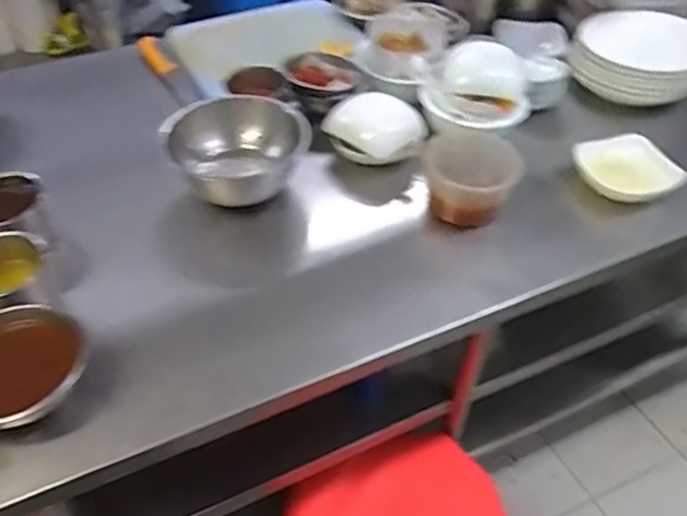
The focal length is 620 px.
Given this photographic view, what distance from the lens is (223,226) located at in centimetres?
104.5

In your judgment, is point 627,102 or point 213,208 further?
point 627,102

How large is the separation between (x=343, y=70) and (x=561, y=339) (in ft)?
2.305

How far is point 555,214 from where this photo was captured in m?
1.054

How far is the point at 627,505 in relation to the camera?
153.4 centimetres

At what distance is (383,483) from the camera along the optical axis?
108.4 centimetres

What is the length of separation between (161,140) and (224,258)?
222mm

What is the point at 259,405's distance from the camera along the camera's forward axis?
2.543 feet

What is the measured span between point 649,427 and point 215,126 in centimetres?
136.9

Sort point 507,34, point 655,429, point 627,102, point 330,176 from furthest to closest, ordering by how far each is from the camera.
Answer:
point 655,429 > point 507,34 > point 627,102 > point 330,176

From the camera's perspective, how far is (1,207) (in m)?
0.979

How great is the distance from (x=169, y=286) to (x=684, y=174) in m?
0.883

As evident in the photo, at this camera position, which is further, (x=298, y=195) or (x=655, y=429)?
(x=655, y=429)

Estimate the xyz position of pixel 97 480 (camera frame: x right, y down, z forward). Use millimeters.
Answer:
(-293, 265, 717)

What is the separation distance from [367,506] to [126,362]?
0.505 metres

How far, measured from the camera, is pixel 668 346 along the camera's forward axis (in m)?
1.571

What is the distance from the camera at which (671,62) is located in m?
1.257

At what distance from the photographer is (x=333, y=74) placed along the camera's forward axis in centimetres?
125.7

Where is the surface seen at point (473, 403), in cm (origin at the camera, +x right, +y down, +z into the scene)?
(24.5, 27.7, 117.0)

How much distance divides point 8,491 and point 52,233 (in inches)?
18.69

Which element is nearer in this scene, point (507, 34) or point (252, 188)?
point (252, 188)

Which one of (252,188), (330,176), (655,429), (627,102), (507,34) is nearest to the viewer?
(252,188)

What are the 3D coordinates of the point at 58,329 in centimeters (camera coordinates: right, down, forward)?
(-36.4, 9.1, 77.4)
